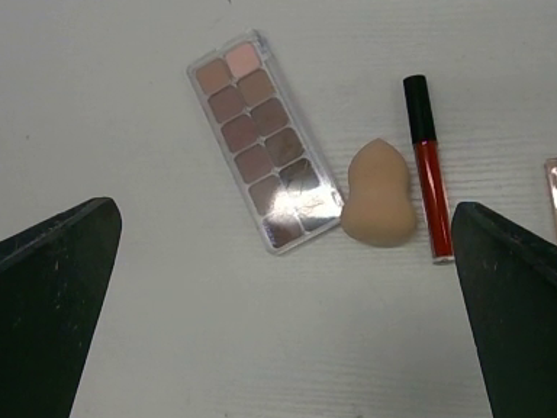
[request] For someone standing behind the camera and facing the same way, is the red lipstick to their right or left of the long eyeshadow palette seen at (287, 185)?
[reply] Right
[request] Suppose the image were accidentally flipped horizontally. Would the red lipstick then show up to the right or left of the long eyeshadow palette?
[reply] Left
